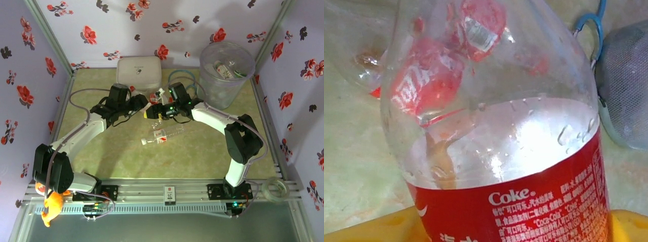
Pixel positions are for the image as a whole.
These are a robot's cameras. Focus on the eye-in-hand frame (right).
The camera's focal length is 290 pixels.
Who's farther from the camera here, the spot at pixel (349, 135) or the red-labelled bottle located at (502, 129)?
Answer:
the spot at pixel (349, 135)
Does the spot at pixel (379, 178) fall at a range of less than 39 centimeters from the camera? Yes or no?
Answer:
yes
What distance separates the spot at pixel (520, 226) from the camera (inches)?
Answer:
approximately 2.9 inches
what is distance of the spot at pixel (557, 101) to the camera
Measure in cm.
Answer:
approximately 7.6 centimeters
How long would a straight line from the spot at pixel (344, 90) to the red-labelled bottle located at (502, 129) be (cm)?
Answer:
approximately 19.8 centimeters
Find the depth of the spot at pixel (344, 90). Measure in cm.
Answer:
approximately 23.5 centimeters
